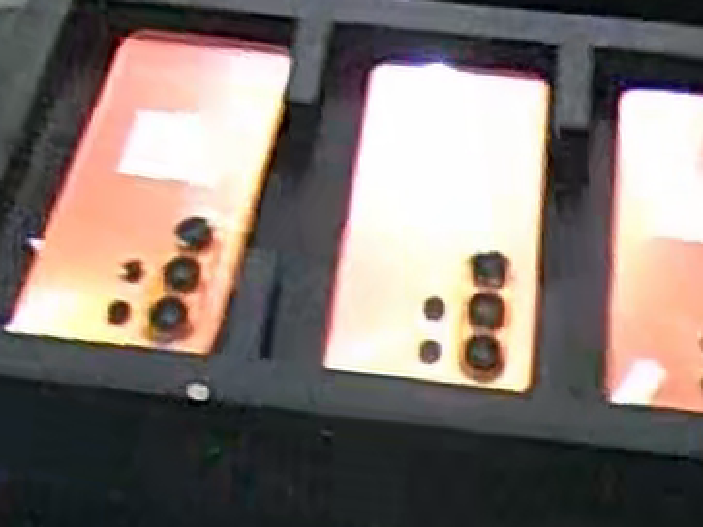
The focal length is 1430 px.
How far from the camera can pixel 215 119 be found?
620mm

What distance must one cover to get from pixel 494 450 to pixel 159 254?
156mm

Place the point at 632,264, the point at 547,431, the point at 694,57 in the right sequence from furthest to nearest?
the point at 694,57, the point at 632,264, the point at 547,431

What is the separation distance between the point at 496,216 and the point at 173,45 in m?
0.171

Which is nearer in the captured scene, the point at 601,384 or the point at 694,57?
the point at 601,384

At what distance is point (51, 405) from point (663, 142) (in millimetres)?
286

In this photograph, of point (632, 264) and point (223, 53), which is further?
point (223, 53)

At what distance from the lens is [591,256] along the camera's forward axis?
58.0 centimetres

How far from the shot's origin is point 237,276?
57.6cm

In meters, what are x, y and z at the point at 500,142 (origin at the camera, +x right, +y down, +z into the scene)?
(0.065, -0.053, 0.619)

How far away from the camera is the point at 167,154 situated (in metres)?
0.610

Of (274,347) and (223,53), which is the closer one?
(274,347)

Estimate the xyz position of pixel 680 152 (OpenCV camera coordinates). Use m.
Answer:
(0.145, -0.049, 0.622)

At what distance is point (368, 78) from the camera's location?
640mm

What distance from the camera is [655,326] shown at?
549mm

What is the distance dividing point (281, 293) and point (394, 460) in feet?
0.268

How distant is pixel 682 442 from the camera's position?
0.509m

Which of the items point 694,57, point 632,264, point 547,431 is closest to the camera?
point 547,431

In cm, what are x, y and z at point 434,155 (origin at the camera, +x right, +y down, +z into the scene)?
(3.6, -4.6, 61.4)

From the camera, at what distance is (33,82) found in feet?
2.067

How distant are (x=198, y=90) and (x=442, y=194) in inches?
4.75

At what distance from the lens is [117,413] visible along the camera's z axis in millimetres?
535

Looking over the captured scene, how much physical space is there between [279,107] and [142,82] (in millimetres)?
63
